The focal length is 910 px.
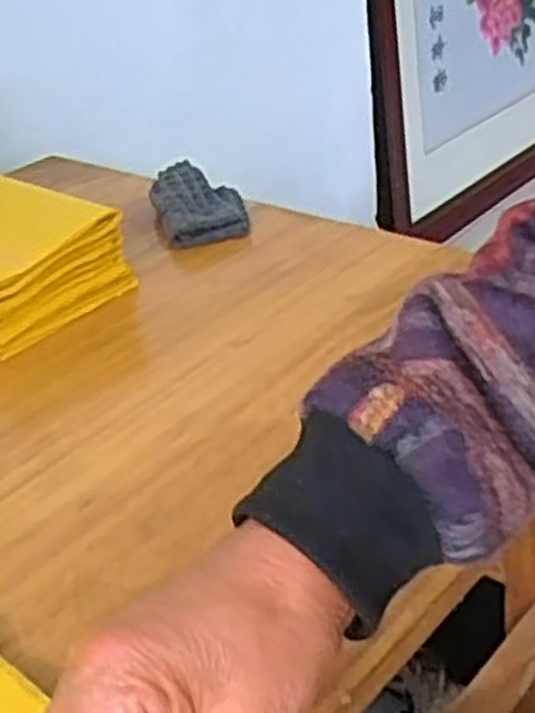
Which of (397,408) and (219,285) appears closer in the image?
(397,408)

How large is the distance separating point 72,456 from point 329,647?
250 mm

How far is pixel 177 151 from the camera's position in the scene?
1.30 m

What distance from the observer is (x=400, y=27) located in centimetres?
148.3

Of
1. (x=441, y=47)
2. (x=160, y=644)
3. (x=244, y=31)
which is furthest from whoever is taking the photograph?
(x=441, y=47)

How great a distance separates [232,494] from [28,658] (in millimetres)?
127

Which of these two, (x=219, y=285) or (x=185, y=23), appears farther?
(x=185, y=23)

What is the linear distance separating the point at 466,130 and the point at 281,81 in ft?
1.65

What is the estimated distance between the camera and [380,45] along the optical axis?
144.7cm

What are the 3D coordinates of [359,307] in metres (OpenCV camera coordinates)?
(0.060, -0.033, 0.602)

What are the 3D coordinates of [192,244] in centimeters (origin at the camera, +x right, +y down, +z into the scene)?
(-5.8, -8.7, 70.7)

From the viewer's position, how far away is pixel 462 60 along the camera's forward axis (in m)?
1.65

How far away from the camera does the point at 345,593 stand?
11.73 inches

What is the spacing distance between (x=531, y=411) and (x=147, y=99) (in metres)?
0.95

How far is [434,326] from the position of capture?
12.64 inches

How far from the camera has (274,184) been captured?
143.0 cm

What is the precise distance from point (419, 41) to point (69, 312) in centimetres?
112.2

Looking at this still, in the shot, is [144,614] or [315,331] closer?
[144,614]

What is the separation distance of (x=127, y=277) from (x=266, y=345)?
13.9 cm

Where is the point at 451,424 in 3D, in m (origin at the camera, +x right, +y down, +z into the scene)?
(0.059, 0.021, 0.297)

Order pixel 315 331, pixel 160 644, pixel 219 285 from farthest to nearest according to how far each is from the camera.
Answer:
pixel 219 285, pixel 315 331, pixel 160 644

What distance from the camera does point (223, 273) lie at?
0.68 m

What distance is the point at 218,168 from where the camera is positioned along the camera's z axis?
135.9cm
